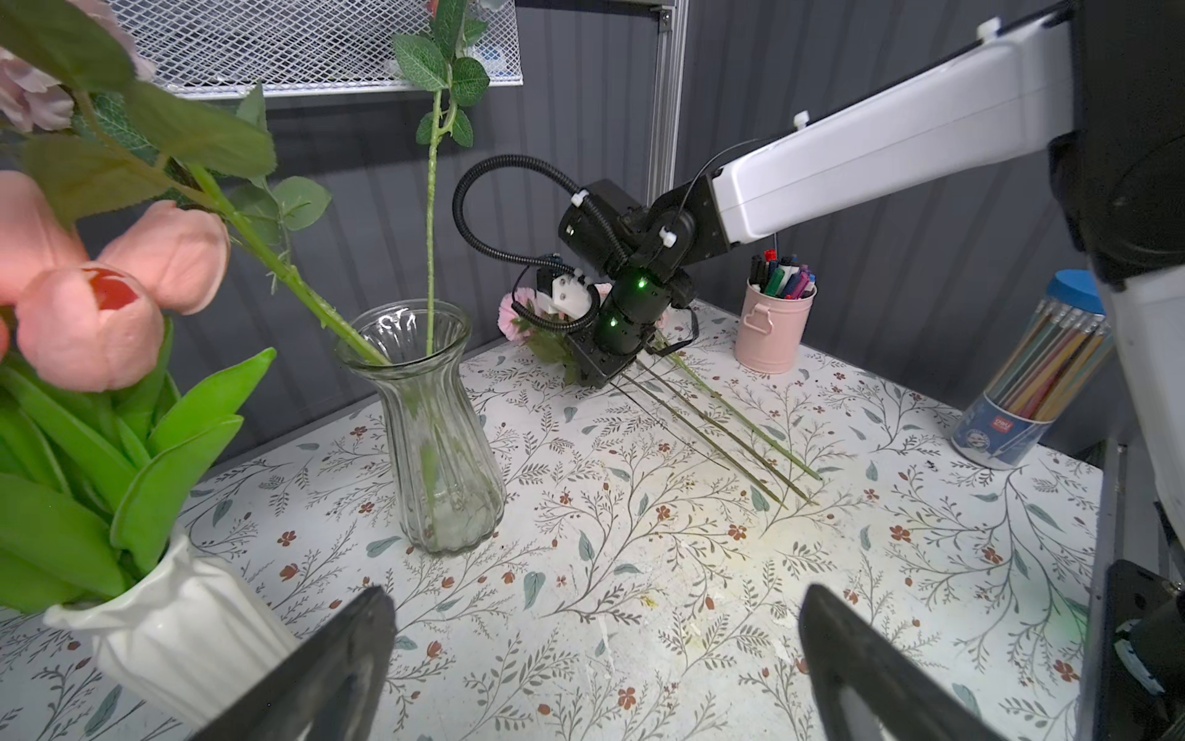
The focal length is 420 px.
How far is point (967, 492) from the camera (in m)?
0.455
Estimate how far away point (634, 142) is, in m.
0.769
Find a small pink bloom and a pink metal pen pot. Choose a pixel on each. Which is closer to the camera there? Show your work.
Small pink bloom: at (174, 248), depth ≈ 16.5 cm
Pink metal pen pot: at (771, 328), depth ≈ 58.4 cm
Comparison: 16.5 < 58.4
Closer to the camera: small pink bloom
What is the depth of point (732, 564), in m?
0.395
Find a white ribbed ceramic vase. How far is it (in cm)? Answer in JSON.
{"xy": [187, 639], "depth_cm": 21.5}
